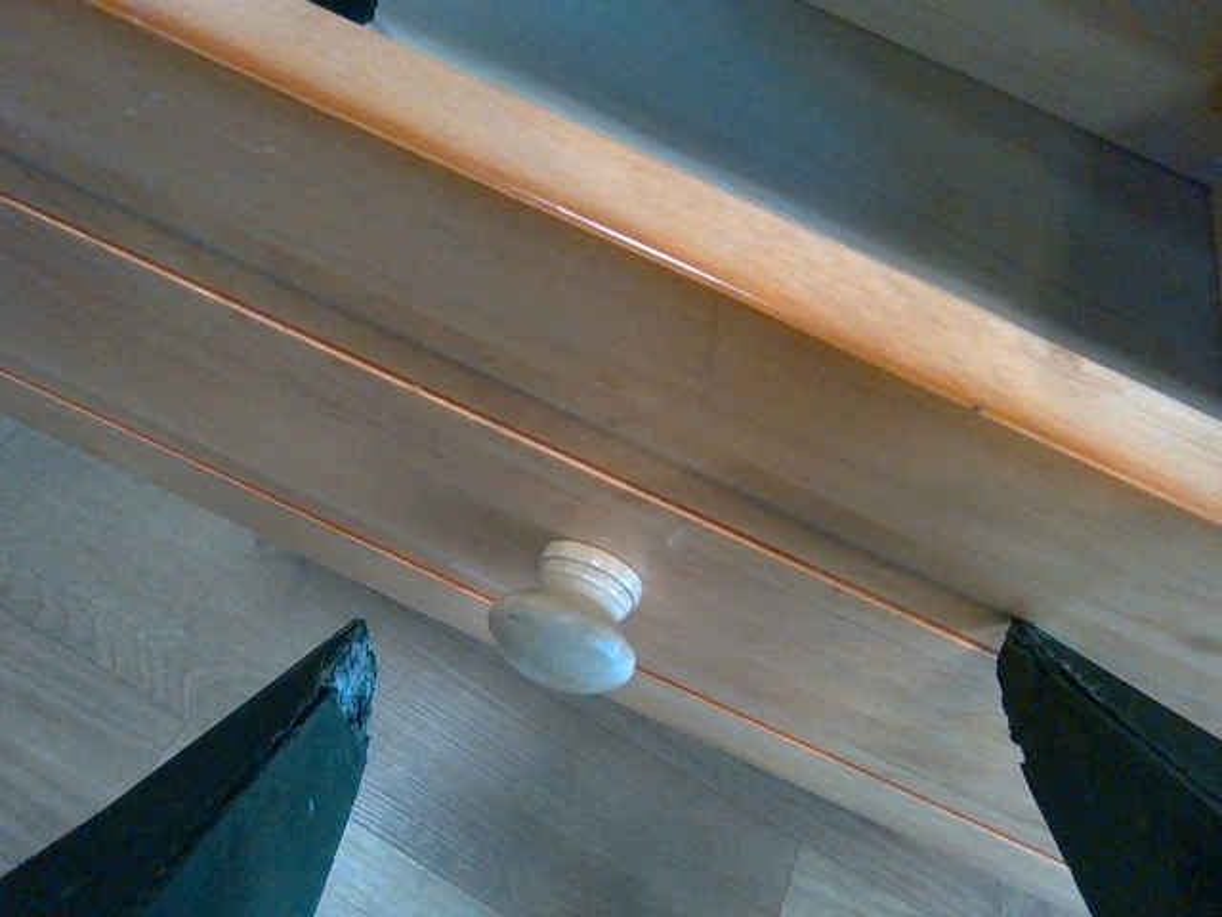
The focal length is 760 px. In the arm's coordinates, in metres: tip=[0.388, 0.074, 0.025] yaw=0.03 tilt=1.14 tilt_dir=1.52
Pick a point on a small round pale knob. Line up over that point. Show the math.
Small round pale knob: at (558, 635)
Where the gripper would land: (652, 665)
Gap right in the picture ≈ -0.014 m
Gap up in the picture ≈ 0.002 m
Picture right, in the arm's axes = (cos(yaw), sin(yaw)) = (cos(0.03), sin(0.03)) = (1.000, 0.030)
Picture up, in the arm's axes = (-sin(yaw), cos(yaw)) = (-0.030, 1.000)
Move = gap right × picture right + gap up × picture up = -0.014 × (1.000, 0.030) + 0.002 × (-0.030, 1.000) = (-0.014, 0.002) m
Goal = tip + move = (0.388, 0.074) + (-0.014, 0.002) = (0.374, 0.076) m
Length of the move = √((-0.014)² + 0.002²) = 0.014 m
Lined up before moving (within 0.02 m)? 0.014 < 0.02, so yes
